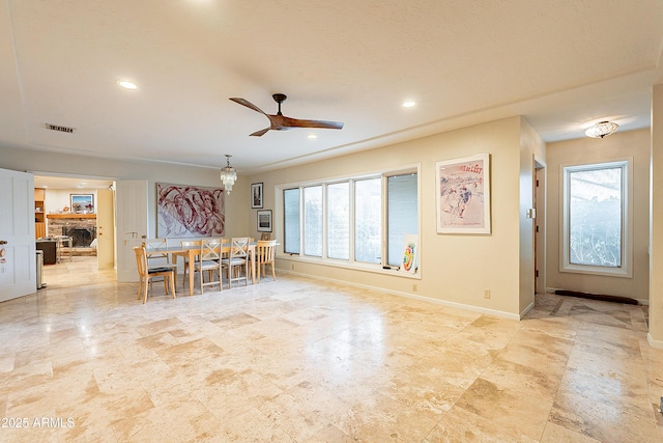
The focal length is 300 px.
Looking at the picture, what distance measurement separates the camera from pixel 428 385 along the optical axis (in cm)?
222

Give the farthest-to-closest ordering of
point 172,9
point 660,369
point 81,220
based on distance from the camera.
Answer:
1. point 81,220
2. point 660,369
3. point 172,9

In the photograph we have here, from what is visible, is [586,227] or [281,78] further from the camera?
[586,227]

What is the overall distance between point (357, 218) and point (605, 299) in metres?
3.98

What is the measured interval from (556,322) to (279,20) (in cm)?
428

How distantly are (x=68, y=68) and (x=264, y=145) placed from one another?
2830 mm

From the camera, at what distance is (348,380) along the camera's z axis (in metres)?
2.30

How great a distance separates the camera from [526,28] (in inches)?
79.6

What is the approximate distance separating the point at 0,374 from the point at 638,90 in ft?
20.4

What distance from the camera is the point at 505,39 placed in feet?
7.02

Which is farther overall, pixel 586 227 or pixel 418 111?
pixel 586 227

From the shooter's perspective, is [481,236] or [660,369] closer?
[660,369]

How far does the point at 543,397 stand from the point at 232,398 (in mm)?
2149

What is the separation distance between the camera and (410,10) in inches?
72.7

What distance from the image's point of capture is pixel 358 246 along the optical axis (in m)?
5.70

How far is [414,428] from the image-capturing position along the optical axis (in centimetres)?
176

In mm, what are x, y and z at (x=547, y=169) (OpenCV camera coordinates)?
(3584, -859, 4953)

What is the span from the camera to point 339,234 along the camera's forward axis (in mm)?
6047

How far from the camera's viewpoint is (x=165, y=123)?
13.0 ft

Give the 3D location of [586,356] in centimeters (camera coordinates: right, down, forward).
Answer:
(229, 121, 268)

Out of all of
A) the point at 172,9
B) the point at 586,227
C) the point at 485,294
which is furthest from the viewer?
the point at 586,227

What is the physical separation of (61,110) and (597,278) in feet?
25.2

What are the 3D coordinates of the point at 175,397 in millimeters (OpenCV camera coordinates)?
(-1082, 1223, 2072)
